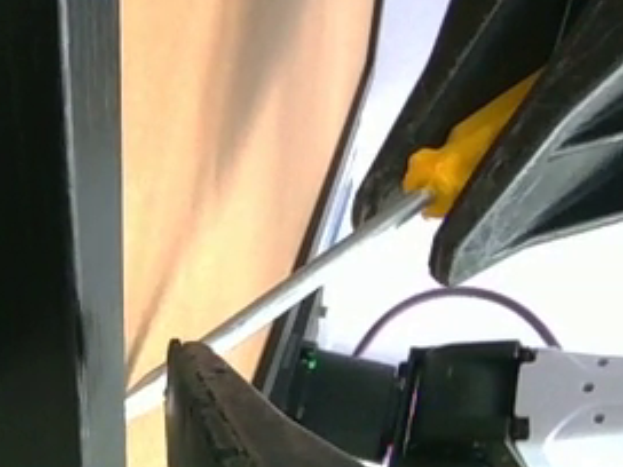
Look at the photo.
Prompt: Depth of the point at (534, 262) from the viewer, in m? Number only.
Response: 0.918

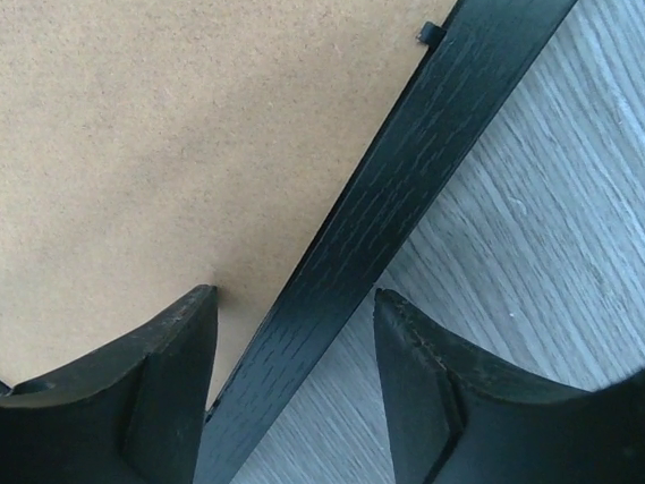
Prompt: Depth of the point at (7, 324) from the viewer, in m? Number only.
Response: 0.183

